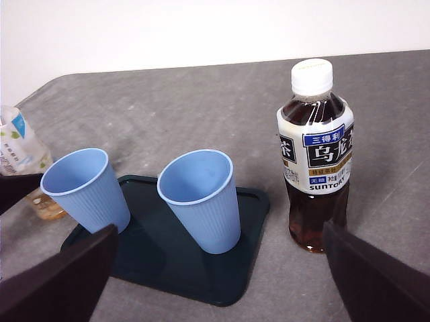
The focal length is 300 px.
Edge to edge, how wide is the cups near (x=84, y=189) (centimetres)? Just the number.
7.7

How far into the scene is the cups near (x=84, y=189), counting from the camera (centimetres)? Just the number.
34.5

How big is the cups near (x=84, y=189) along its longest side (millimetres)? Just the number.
122

